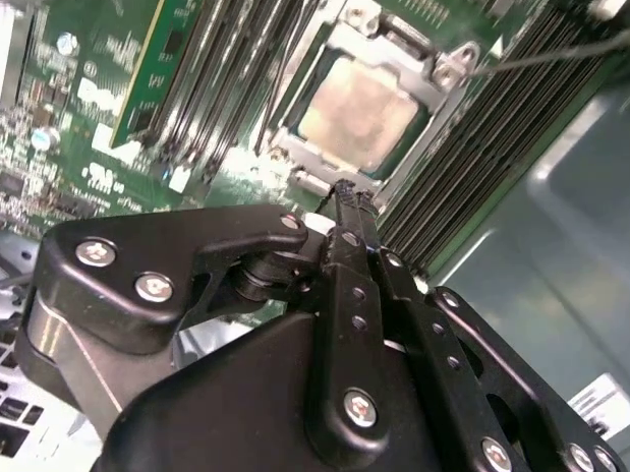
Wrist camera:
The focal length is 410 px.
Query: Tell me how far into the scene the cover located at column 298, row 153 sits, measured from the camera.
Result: 188 millimeters
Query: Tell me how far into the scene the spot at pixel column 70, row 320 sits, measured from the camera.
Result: 67 millimeters
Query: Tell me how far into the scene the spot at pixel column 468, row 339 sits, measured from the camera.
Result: 106 millimeters
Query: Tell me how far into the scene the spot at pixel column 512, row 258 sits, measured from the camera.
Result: 189 millimeters
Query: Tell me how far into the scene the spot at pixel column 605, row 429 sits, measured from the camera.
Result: 125 millimeters
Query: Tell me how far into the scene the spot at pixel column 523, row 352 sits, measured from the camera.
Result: 162 millimeters
